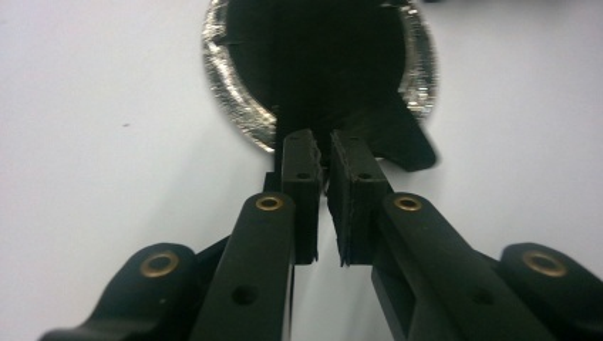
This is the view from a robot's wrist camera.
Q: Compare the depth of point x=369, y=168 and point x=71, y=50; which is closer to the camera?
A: point x=369, y=168
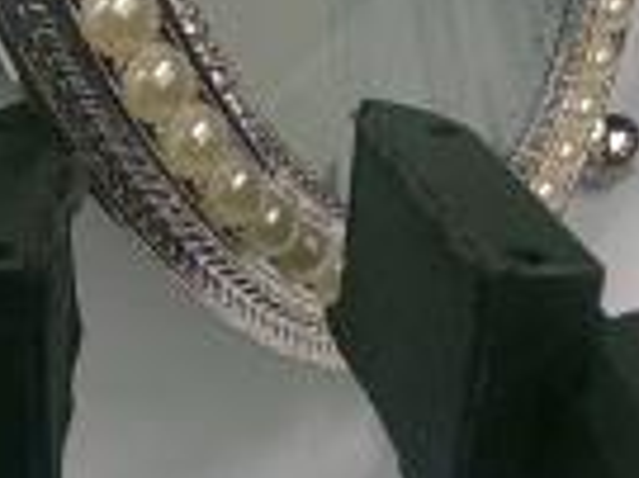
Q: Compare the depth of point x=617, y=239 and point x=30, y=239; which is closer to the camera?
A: point x=30, y=239
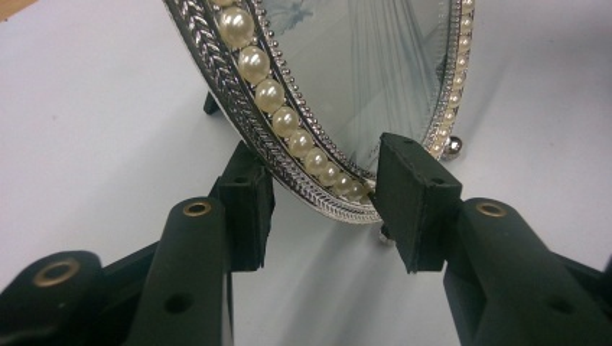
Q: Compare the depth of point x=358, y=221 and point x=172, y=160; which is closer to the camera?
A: point x=358, y=221
